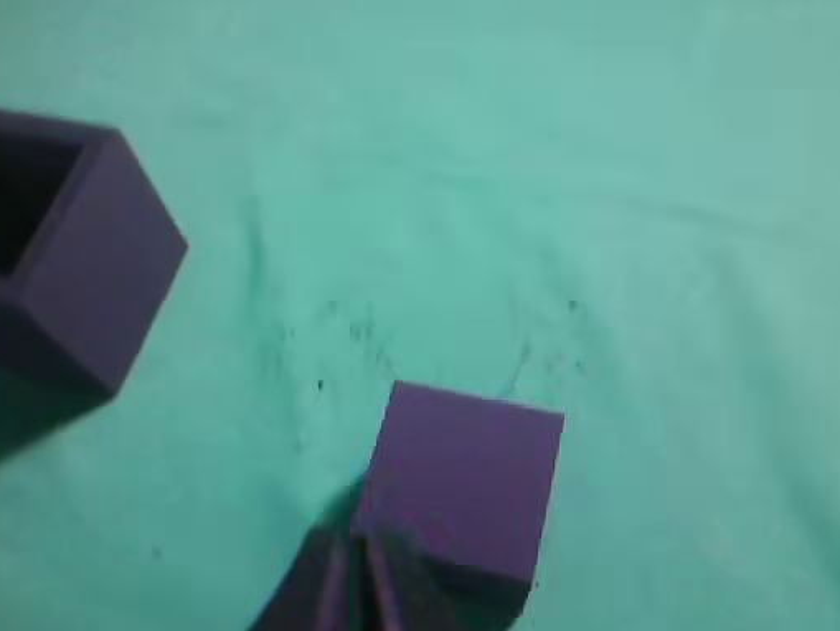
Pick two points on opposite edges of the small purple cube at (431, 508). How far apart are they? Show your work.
Physical span ≈ 5.2 cm
Endpoints: (364, 493), (540, 532)
Apparent span = √((540 − 364)² + (532 − 493)²) = 180 px
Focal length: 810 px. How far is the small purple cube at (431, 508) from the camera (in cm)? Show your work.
Depth = focal length × physical span / apparent span = 810 × 5.2 / 180 = 23.4 cm
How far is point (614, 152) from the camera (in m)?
0.358
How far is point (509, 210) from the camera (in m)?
0.351
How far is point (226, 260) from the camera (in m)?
0.359
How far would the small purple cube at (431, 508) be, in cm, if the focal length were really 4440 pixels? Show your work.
Depth = focal length × physical span / apparent span = 4440 × 5.2 / 180 = 128.3 cm
